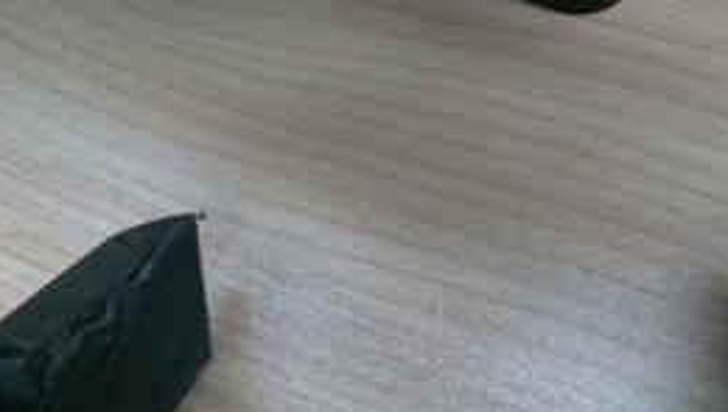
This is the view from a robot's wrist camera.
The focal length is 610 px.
**Question:** distance from camera to the spot at (292, 323)? Tell me briefly.
**Answer:** 0.103 m or so.

**Question:** Estimate the camera's range to the spot at (623, 85). Tell me briefly.
**Answer:** About 0.118 m from the camera.

**Question:** how far past the spot at (606, 354) is the spot at (26, 152), depth-wise
Tell me briefly.
**Answer:** Looks like 0.030 m.

**Question:** How far are the spot at (26, 152) and the spot at (508, 340) from each other? Tell me briefly.
**Answer:** About 0.098 m, straight-line.

**Question:** Could you tell me how far apart the spot at (623, 85) and the spot at (292, 323) really are? Answer in a sentence.
**Answer:** The distance is about 0.079 m.

**Question:** The spot at (508, 340) is how far from the camera? Tell me briefly.
**Answer:** Somewhere near 0.098 m.

**Question:** Estimate the distance between the camera and the spot at (317, 267). Answer in a sentence.
**Answer:** I'd say 0.107 m.

**Question:** Taking depth into account, what's the distance between the spot at (410, 189) and the spot at (606, 354)? Tell me briefly.
**Answer:** 0.044 m

